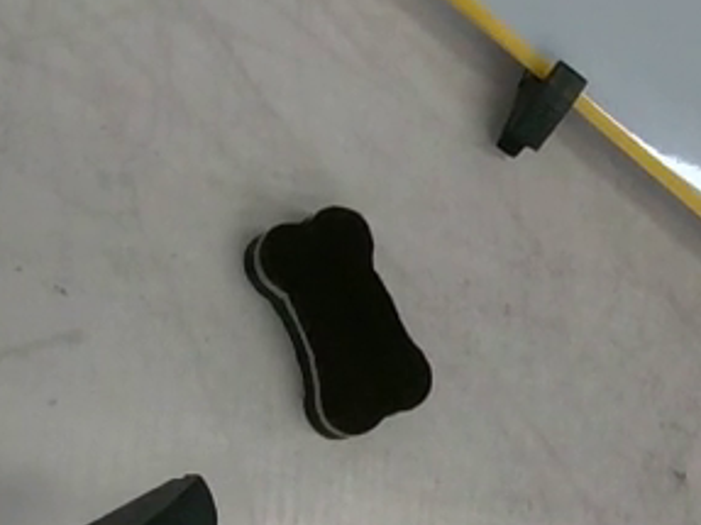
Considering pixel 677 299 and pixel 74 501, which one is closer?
pixel 74 501

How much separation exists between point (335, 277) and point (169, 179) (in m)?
0.060

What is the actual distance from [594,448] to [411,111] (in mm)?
142

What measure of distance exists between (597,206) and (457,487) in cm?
12.8

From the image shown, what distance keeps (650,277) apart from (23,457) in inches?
9.48

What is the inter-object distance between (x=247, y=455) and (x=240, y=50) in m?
0.134

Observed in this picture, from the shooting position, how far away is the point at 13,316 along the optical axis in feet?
0.958

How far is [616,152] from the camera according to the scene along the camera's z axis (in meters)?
0.388

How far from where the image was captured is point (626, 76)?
1.152ft

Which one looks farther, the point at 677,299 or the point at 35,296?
the point at 677,299

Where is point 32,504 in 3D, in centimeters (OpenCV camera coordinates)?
(-9.0, 6.9, 28.1)

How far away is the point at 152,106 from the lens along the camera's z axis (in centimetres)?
32.2

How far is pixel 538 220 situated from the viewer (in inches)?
14.41

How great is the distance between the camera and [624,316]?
371 mm

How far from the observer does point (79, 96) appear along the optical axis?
0.314 metres

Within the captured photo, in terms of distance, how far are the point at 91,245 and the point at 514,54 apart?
0.524ft

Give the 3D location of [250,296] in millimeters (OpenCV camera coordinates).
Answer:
(-31, 12, 318)

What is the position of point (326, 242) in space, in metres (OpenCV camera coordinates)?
(-0.007, -0.006, 0.311)

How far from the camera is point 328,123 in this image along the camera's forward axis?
0.343m

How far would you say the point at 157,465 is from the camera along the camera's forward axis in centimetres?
29.5
